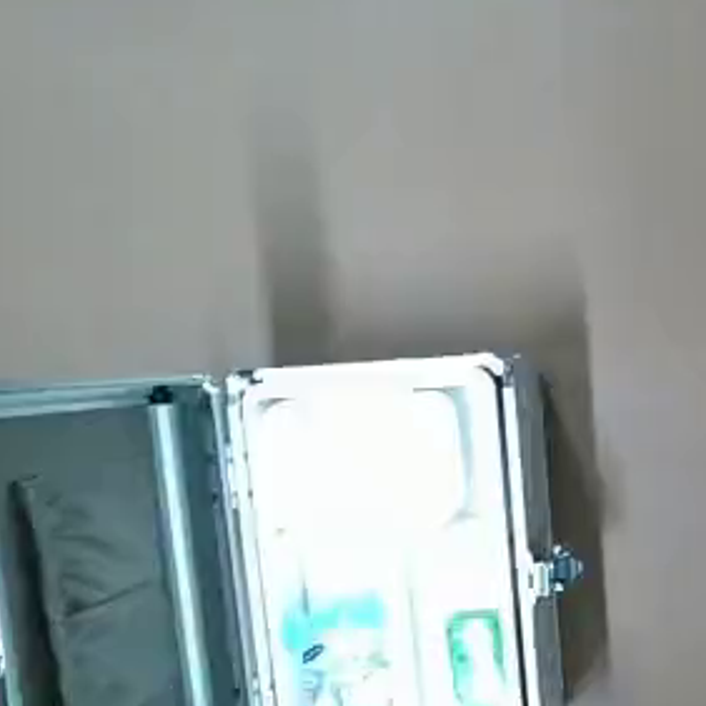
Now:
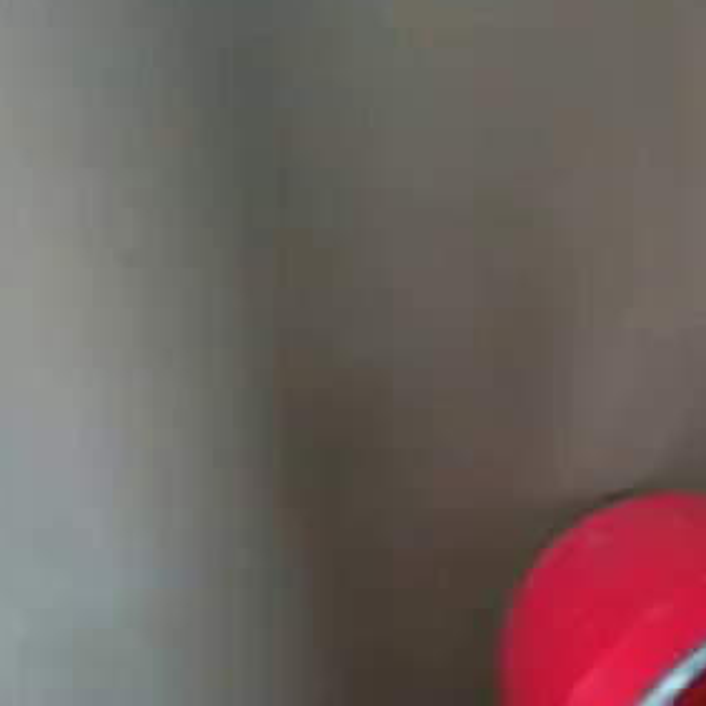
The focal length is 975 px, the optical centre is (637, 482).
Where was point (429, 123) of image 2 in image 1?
out of view
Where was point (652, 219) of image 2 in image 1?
out of view
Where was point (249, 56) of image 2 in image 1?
out of view
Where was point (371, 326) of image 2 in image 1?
out of view
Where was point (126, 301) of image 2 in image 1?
out of view
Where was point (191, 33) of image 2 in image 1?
out of view
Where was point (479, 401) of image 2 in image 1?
out of view
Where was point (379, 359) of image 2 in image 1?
out of view
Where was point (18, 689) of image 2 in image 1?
out of view
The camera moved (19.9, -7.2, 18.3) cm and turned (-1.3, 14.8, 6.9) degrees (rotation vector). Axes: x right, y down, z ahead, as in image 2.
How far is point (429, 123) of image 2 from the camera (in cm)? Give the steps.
Same point in image 1: out of view, so can't triangulate
Depth by eye: about 47.8 cm
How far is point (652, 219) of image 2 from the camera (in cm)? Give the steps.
Same point in image 1: out of view, so can't triangulate
Depth by eye: about 51.0 cm
